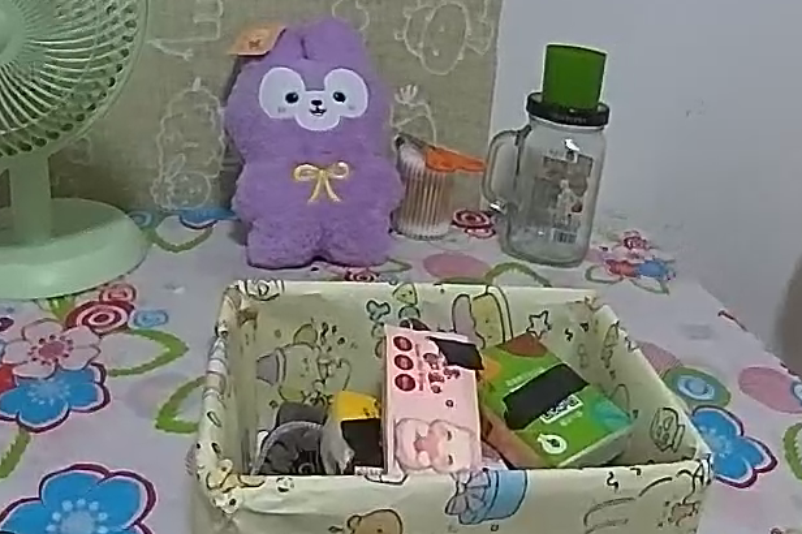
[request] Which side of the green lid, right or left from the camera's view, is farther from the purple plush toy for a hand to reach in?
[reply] right
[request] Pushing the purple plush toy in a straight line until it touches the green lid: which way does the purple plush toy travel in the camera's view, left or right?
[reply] right
